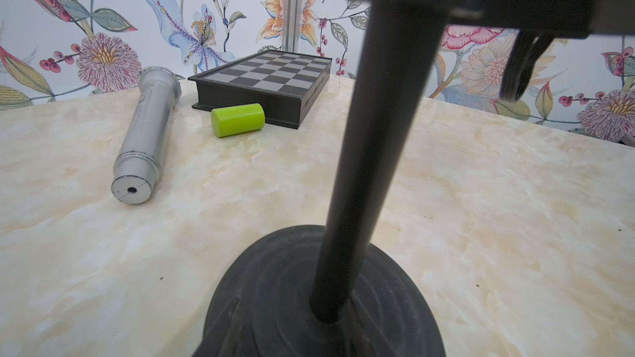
- How far does the green cylinder at [236, 119] sit from the gripper fingertips?
- Roughly 22 cm.
- What's the spacing between the jaw tips and the chessboard at [280, 80]?
- Roughly 32 cm.
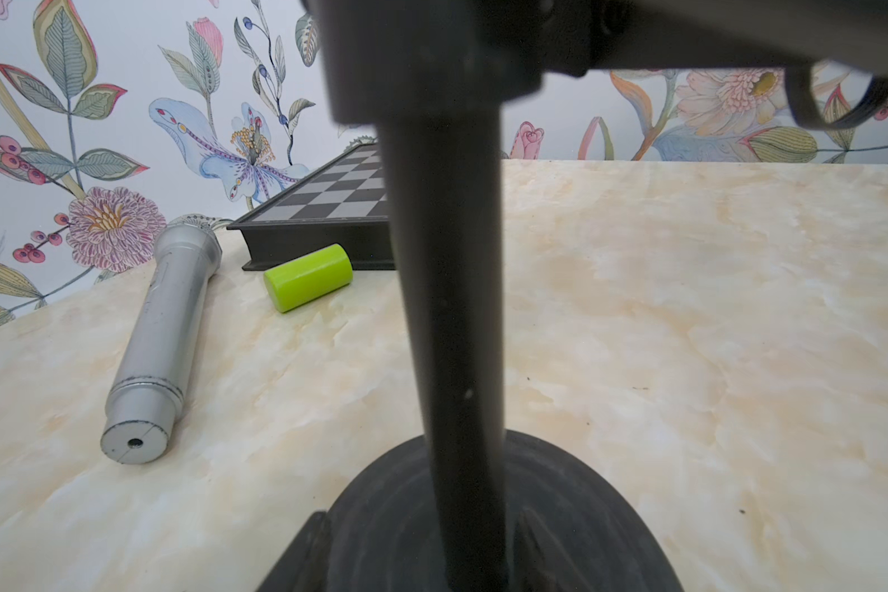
- How far does the chessboard at [334, 208] sit from the gripper fingertips?
- Roughly 29 cm.
- What's the spacing between the jaw tips and the small green cylinder at [312, 275]?
- Roughly 21 cm.
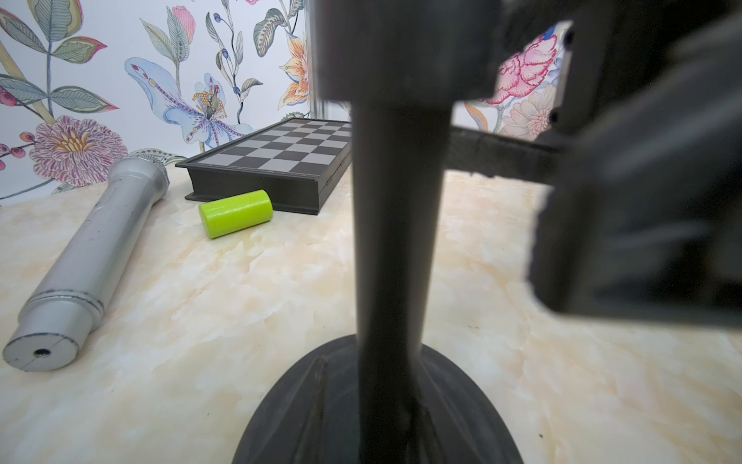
- How far does the chessboard case at [292, 160] sit from the gripper fingertips?
- Roughly 27 cm.
- What's the spacing between the jaw tips and the green cylinder at [228, 215]?
- Roughly 19 cm.
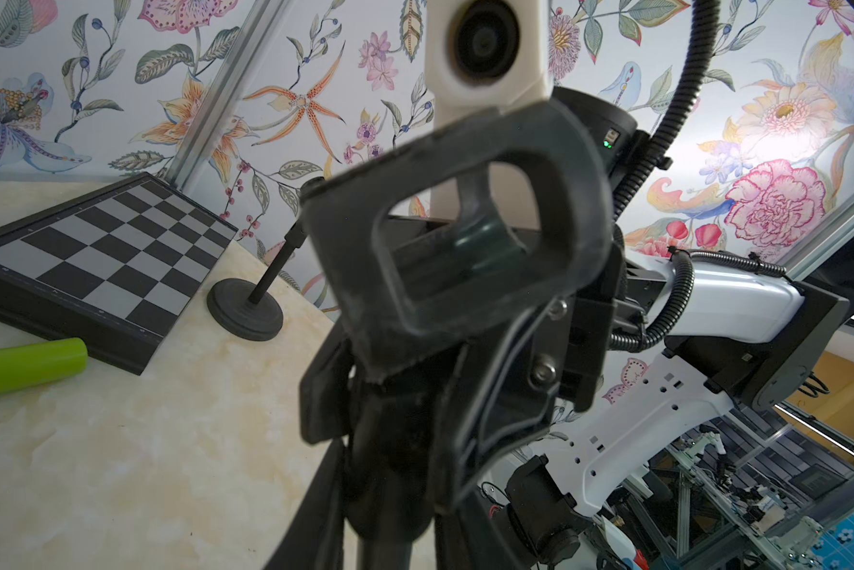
- How far does the chessboard at [95, 271] sit from the gripper fingertips?
- Roughly 38 cm.
- What's the spacing between the jaw tips and the green cylinder at [15, 368]?
- Roughly 31 cm.
